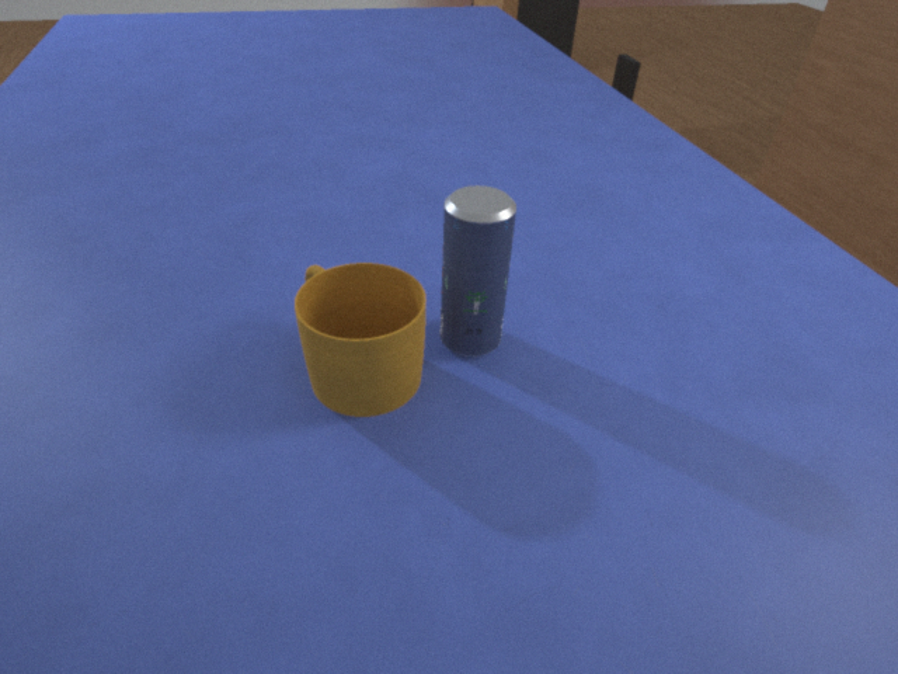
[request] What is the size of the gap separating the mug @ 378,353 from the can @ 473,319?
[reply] 2.5 cm.
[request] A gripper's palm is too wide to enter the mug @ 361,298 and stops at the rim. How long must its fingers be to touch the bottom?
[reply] 7.6 cm.
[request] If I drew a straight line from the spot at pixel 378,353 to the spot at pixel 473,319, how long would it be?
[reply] 9.8 cm.
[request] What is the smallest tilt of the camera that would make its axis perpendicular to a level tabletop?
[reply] 50 deg.
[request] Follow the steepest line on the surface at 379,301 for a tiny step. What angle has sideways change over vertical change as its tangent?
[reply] 2 deg.
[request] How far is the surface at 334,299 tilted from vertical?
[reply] 2 deg.
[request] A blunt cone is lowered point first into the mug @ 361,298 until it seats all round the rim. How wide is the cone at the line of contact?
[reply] 9.1 cm.
